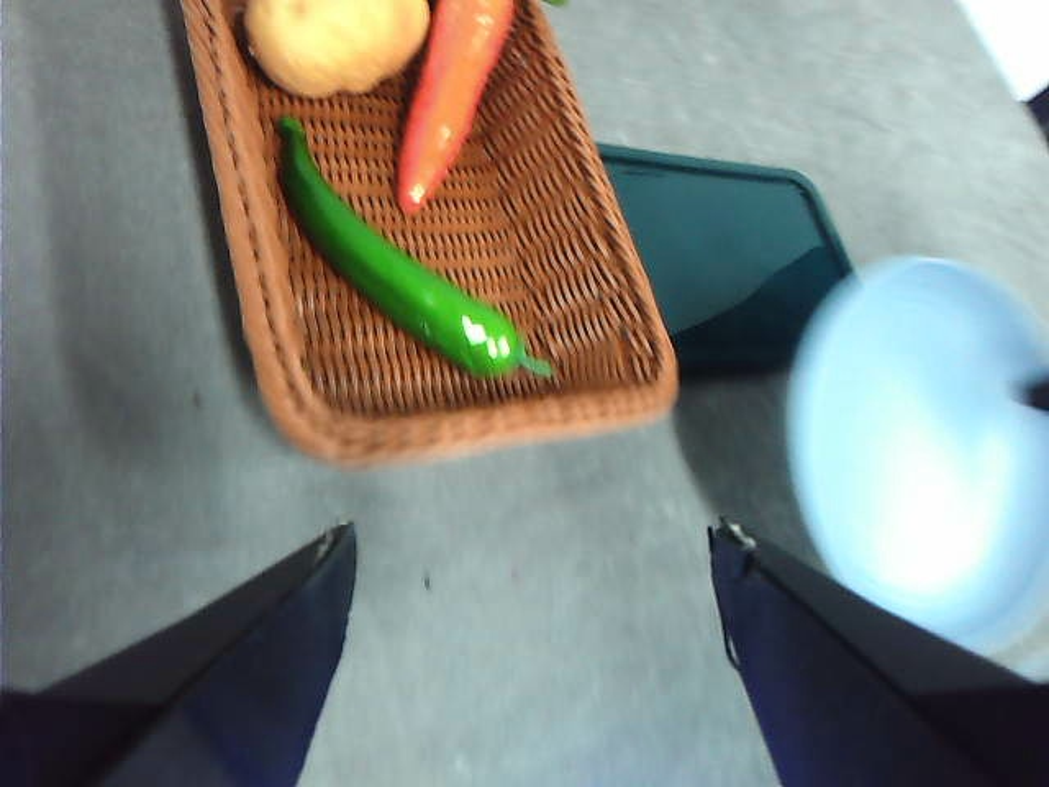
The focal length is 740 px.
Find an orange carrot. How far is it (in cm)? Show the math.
Location: (451, 86)
Endpoints: (413, 95), (475, 111)
Apparent size = sqrt((475 - 413)^2 + (111 - 95)^2) = 64 px
True size: about 3.3 cm
Depth = focal length * true size / apparent size = 740 * 3.3 / 64 = 38.2 cm
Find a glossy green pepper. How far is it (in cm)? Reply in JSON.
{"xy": [395, 272], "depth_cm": 33.6}
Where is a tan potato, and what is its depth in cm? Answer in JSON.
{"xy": [331, 36], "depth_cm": 34.3}
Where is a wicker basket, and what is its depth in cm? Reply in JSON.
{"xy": [615, 313], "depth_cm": 37.0}
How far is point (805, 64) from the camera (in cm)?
67.6
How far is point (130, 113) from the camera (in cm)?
34.3
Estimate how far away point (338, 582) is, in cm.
11.8
